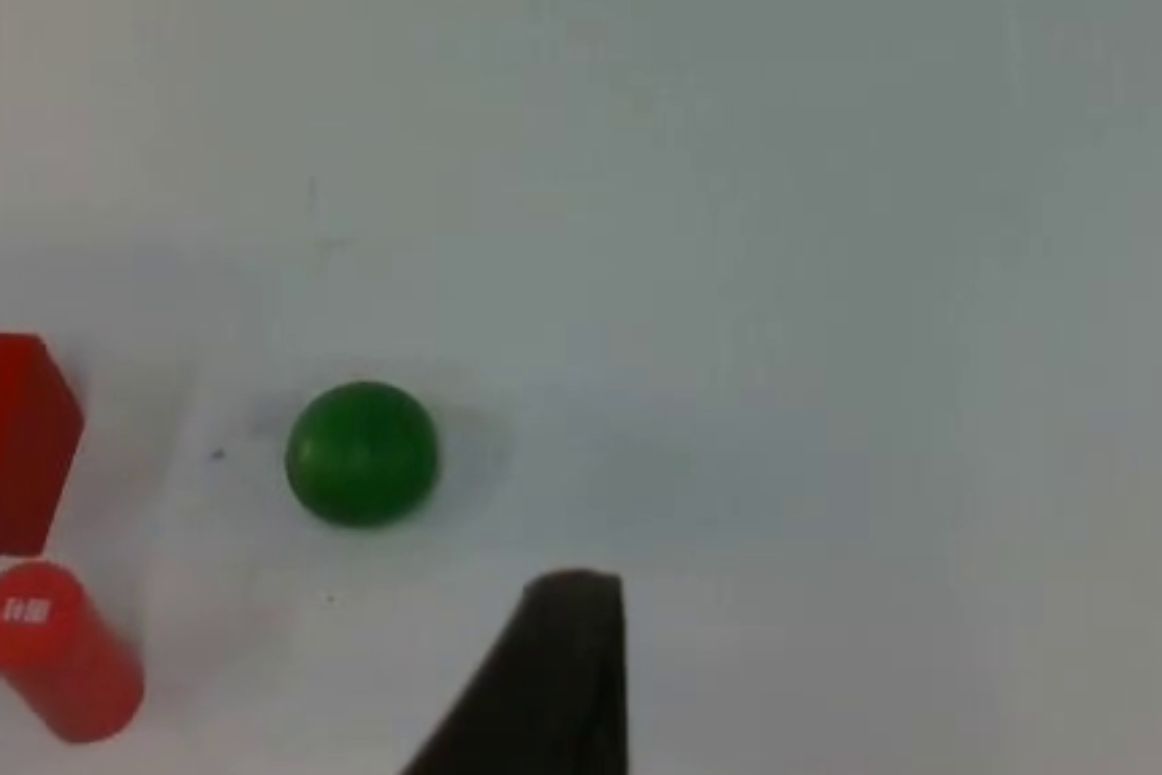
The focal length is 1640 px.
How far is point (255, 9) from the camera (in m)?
0.64
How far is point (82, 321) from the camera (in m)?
0.55
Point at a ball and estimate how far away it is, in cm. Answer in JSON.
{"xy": [361, 451], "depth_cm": 48.0}
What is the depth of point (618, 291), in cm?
55.6
